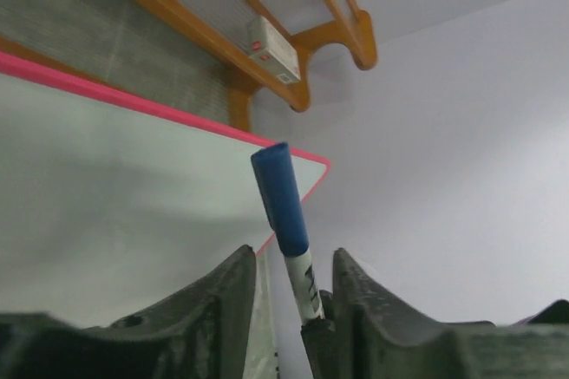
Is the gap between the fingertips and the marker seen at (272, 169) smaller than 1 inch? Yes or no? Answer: no
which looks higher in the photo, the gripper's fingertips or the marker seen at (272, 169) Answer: the marker seen at (272, 169)
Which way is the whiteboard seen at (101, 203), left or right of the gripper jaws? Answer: left
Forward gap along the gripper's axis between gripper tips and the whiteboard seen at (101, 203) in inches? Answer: 2.1
